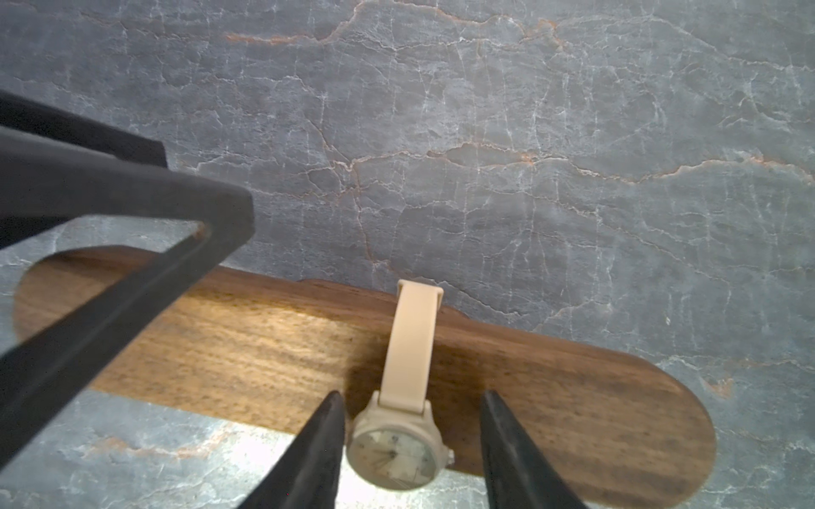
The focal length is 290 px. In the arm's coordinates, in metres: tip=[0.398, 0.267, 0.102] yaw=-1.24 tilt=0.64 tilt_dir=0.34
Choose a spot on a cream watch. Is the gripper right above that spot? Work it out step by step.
Cream watch: pixel (393, 448)
Going straight down, the gripper lands at: (411, 410)
Offset right in the image: about -0.005 m
Offset up in the image: about -0.006 m
Image right, in the arm's axes = (cos(yaw), sin(yaw)) = (cos(-1.24), sin(-1.24)) = (0.325, -0.946)
Image up, in the arm's axes = (-sin(yaw), cos(yaw)) = (0.946, 0.325)
Move = offset right * image right + offset up * image up = -0.005 * (0.325, -0.946) + (-0.006) * (0.946, 0.325) = (-0.007, 0.003) m
Goal = tip + move = (0.398, 0.267) + (-0.007, 0.003) = (0.391, 0.270) m
Length of the move = sqrt((-0.007)^2 + 0.003^2) = 0.008 m
Lined up (within 0.02 m)? 0.008 < 0.02, so yes
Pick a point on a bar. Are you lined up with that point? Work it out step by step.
Bar: pixel (264, 347)
Going straight down, the gripper lands at: (411, 410)
Offset right in the image: about -0.051 m
Offset up in the image: about 0.018 m
Image right, in the arm's axes = (cos(yaw), sin(yaw)) = (cos(-1.24), sin(-1.24)) = (0.325, -0.946)
Image up, in the arm's axes = (-sin(yaw), cos(yaw)) = (0.946, 0.325)
Move = offset right * image right + offset up * image up = -0.051 * (0.325, -0.946) + 0.018 * (0.946, 0.325) = (0.000, 0.054) m
Goal = tip + move = (0.398, 0.267) + (0.000, 0.054) = (0.398, 0.321) m
Length of the move = sqrt(0.000^2 + 0.054^2) = 0.054 m
Lined up (within 0.02 m)? 0.054 >= 0.02, so no
